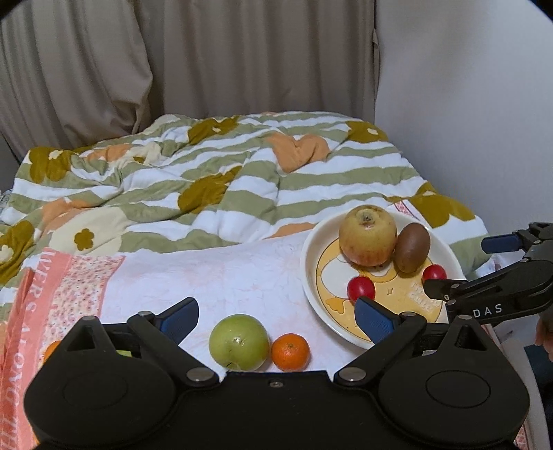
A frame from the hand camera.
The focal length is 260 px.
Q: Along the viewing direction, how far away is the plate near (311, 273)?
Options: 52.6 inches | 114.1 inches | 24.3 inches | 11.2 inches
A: 11.2 inches
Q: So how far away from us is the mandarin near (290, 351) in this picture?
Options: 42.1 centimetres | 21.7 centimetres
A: 21.7 centimetres
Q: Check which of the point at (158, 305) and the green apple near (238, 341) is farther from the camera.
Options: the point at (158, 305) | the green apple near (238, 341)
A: the point at (158, 305)
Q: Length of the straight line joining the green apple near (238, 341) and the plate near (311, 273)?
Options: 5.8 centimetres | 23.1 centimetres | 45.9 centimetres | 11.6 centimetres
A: 11.6 centimetres
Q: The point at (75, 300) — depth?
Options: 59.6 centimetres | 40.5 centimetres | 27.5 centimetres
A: 27.5 centimetres
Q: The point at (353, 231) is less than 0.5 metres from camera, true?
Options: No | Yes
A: Yes
